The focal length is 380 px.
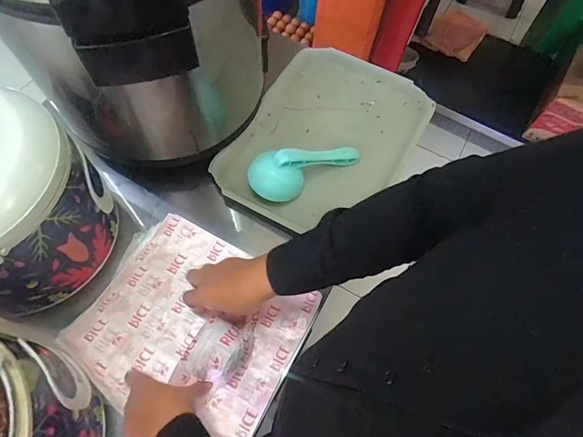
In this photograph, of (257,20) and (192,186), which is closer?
(257,20)

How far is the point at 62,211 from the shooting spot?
0.45 meters

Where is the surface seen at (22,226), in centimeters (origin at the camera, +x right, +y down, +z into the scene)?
(-29.5, 0.9, 41.1)

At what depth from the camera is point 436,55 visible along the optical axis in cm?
183.0

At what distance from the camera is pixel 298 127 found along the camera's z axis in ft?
2.37

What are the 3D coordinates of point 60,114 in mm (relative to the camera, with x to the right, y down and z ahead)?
(-362, -164, 590)

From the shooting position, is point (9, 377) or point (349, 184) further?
point (349, 184)

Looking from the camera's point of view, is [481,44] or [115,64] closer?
[115,64]

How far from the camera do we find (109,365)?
51.8cm

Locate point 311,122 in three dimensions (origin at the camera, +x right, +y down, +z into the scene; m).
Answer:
(0.039, -0.186, 0.725)

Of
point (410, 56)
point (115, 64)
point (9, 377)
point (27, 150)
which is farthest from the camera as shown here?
point (410, 56)

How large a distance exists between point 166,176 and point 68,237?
226 mm

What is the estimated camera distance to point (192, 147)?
2.216 ft

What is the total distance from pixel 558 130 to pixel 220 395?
1.66 metres

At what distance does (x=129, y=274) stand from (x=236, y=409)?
0.26 meters

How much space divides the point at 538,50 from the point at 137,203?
207.2cm

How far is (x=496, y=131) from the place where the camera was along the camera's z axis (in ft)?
5.35

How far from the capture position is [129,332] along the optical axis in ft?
1.78

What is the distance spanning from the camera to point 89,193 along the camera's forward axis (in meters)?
0.51

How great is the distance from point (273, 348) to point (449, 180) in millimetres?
333

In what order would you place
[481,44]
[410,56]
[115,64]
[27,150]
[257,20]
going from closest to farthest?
[115,64] < [27,150] < [257,20] < [410,56] < [481,44]

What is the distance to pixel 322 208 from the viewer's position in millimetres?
647

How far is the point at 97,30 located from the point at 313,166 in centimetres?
37.6
